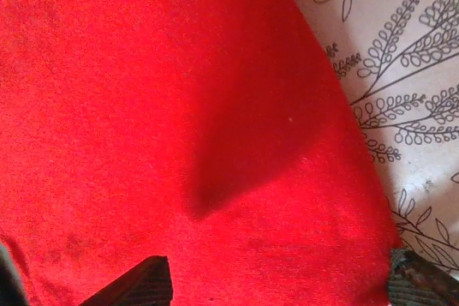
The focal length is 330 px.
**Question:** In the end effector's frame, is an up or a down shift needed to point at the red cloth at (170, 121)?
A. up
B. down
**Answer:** A

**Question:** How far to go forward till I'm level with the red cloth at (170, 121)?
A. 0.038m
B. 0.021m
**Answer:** A

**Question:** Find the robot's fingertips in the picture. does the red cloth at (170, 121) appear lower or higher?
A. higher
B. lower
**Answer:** A

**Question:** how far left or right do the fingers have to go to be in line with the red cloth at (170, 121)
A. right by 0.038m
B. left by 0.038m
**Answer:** B

